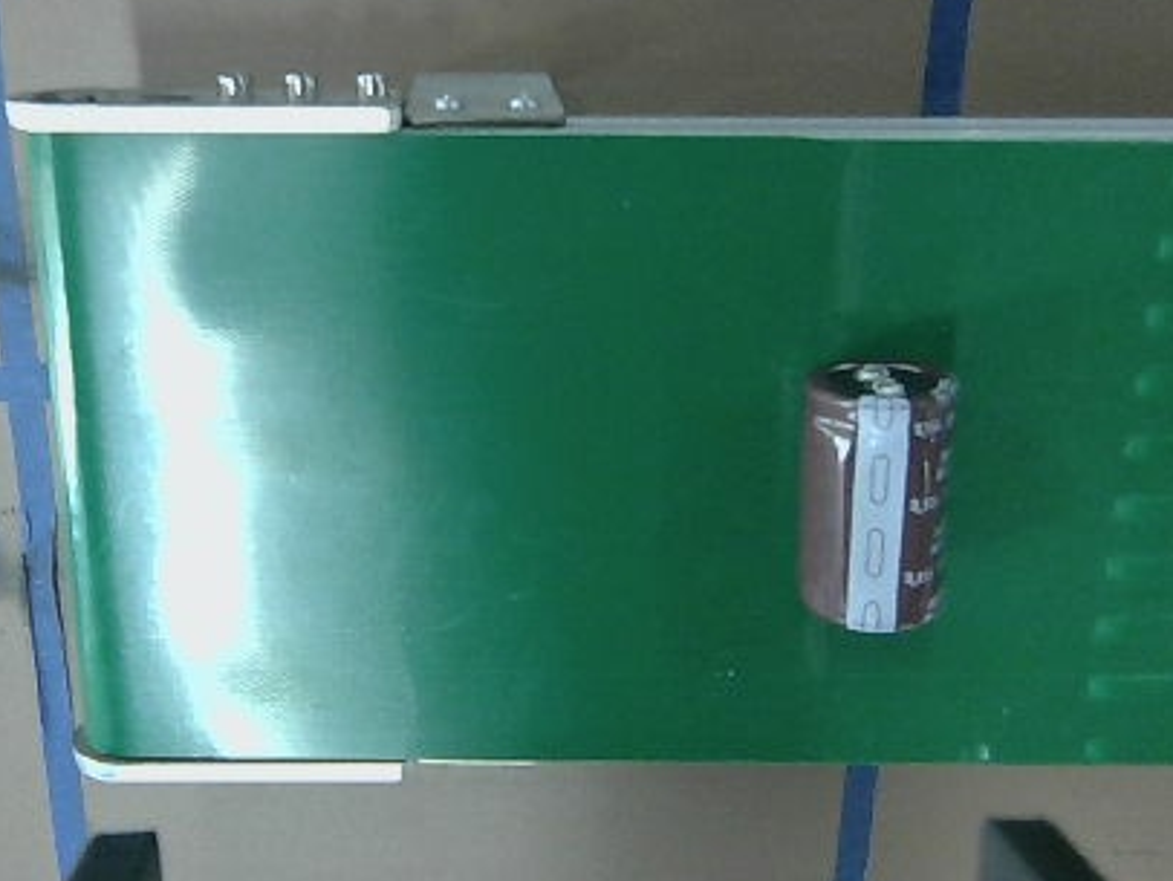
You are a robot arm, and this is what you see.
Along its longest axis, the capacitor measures 5.9 cm.
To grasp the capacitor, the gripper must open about 3.0 cm.
